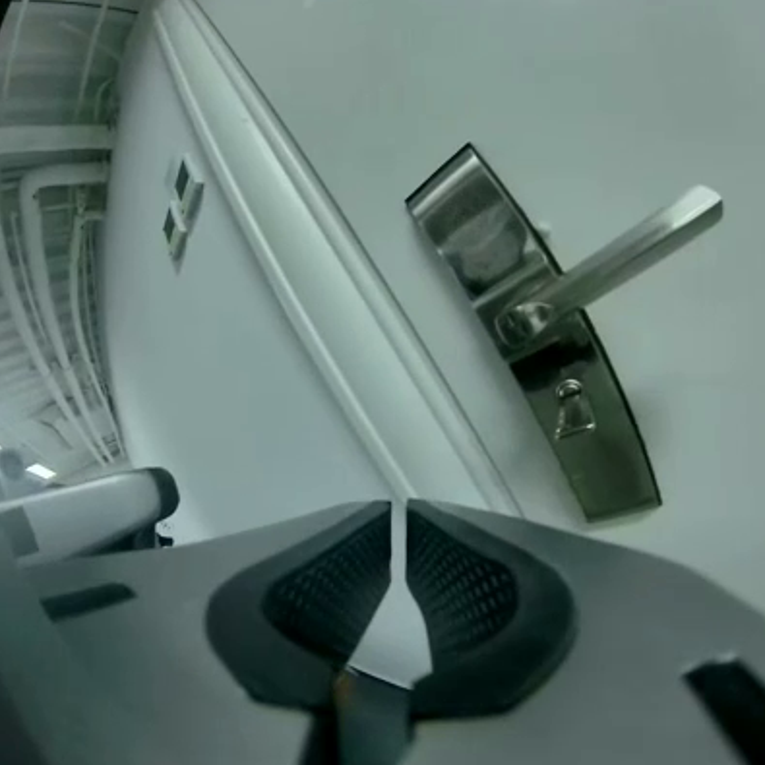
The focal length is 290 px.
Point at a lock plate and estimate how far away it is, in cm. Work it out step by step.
Location: (461, 208)
Endpoints: (503, 359), (584, 312)
Size in pixels = √((584 - 503)² + (359 - 312)²) = 94 px
Real size ≈ 6.5 cm
Distance from the camera = focal length × real size / size in pixels = 290 × 6.5 / 94 = 20.1 cm
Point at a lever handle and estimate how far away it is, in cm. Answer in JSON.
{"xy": [547, 299], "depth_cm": 13.9}
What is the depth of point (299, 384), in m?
0.377
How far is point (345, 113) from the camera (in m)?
0.221
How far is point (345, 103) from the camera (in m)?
0.217
